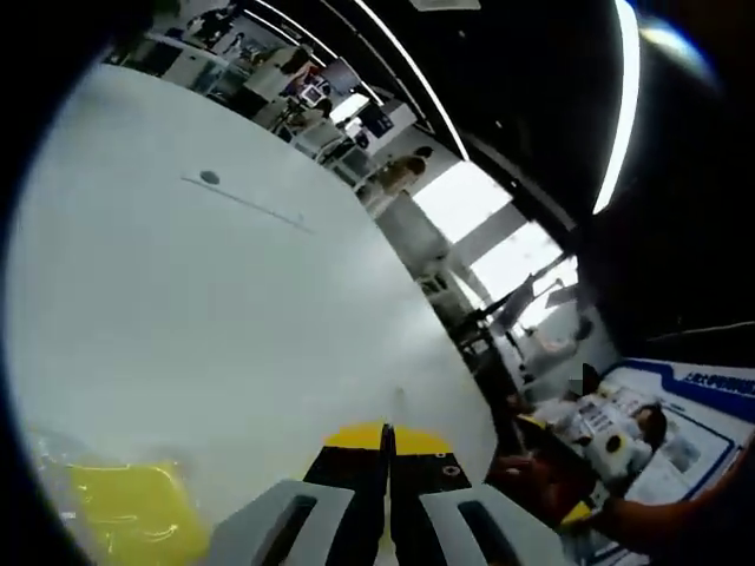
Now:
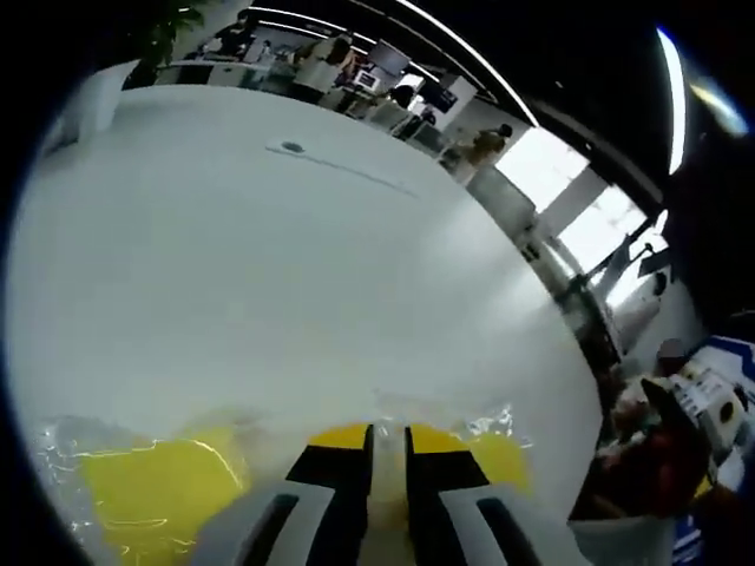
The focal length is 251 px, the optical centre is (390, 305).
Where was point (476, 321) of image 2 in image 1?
[349, 360]
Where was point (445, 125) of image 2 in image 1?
[376, 150]
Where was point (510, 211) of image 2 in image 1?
[419, 243]
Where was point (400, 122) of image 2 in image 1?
[332, 141]
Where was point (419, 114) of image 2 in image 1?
[352, 137]
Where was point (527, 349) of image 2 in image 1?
[405, 384]
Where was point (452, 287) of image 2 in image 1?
[330, 328]
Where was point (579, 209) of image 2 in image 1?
[495, 241]
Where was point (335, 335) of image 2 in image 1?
[217, 374]
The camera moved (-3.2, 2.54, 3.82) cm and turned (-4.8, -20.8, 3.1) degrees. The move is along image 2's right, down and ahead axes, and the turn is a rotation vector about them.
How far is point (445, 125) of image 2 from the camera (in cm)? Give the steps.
In image 1: (376, 150)
Lens distortion: too large to triangulate
Depth ≈ 486.7 cm
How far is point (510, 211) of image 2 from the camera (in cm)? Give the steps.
In image 1: (419, 243)
Lens distortion: too large to triangulate
Depth ≈ 122.5 cm
